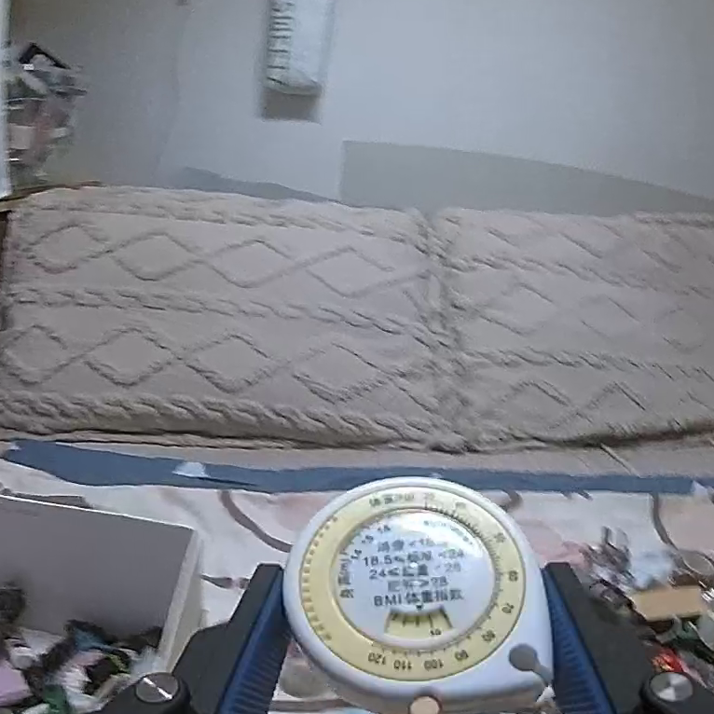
### Check which of the open white box at (42,529) and the round white tape measure at (415,595) is farther from the camera.
open white box

### Looking at the picture, what's the actual width of the round white tape measure at (415,595) (meters)? No need to be exact. Just the number.
0.05

